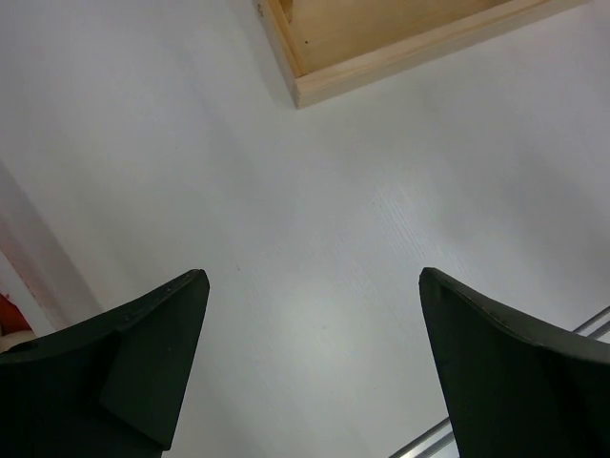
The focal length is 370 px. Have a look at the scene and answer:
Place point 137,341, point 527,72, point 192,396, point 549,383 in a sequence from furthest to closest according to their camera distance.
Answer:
point 527,72 > point 192,396 > point 137,341 > point 549,383

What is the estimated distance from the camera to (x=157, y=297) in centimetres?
10.9

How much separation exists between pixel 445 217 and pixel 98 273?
1.302 ft

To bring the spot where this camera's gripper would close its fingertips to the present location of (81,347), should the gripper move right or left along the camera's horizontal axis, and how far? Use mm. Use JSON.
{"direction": "left", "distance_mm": 46}

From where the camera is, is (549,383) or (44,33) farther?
(44,33)

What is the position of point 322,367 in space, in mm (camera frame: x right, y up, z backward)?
(15, -156, -420)

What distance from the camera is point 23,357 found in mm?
63

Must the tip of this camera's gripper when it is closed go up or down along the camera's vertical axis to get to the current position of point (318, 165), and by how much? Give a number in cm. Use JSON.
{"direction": "up", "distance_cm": 9.3}

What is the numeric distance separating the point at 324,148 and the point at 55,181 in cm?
29.8

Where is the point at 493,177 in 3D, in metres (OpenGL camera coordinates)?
(0.221, 0.062, -0.446)

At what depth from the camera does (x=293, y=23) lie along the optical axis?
1.395 ft

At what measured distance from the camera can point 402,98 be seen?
44.0 centimetres

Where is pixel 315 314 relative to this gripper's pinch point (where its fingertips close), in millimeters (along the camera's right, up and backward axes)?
(5, -77, -272)

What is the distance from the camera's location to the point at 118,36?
0.41 m

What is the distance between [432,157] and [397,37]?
0.482 feet

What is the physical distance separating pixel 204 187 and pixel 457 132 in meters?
0.30

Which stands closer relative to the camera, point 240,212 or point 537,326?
point 537,326

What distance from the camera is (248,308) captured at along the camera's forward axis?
415mm

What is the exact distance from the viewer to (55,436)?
66mm

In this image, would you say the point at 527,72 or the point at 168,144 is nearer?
the point at 168,144

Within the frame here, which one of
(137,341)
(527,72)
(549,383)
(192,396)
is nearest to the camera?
(549,383)

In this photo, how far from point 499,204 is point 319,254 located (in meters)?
0.23

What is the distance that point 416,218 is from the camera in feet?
1.43

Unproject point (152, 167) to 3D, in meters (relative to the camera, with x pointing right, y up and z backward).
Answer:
(-0.174, 0.069, -0.411)

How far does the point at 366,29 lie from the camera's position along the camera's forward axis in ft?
1.42

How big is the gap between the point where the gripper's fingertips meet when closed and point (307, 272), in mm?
275

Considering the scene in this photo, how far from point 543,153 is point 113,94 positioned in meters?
0.51
